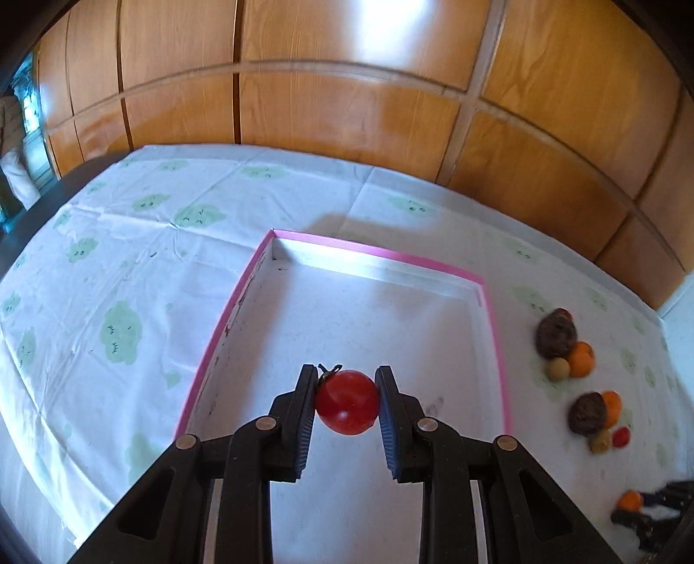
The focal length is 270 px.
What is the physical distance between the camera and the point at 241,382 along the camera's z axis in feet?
0.514

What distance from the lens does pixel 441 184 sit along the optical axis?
0.400 meters

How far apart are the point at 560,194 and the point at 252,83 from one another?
562 millimetres

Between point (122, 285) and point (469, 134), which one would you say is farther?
point (469, 134)

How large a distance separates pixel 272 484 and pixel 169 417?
0.080 metres

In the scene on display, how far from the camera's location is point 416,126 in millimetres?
334

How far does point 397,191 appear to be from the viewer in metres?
0.339

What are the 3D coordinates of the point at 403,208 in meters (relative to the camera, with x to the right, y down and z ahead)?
(0.072, -0.116, 0.313)

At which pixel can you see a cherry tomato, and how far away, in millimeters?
[347,408], 95 millimeters

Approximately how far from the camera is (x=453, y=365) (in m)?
0.188

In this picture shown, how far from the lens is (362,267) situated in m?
0.220

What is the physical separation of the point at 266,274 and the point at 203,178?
226 mm

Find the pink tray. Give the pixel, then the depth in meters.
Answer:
[278, 237], 0.210 meters

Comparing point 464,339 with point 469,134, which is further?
point 469,134

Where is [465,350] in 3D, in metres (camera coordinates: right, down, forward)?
(0.097, 0.039, 0.197)

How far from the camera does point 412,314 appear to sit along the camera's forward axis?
211 mm

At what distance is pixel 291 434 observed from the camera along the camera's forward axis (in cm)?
7.1

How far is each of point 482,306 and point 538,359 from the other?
9.4 centimetres

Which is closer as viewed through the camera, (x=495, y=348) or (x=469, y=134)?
(x=495, y=348)
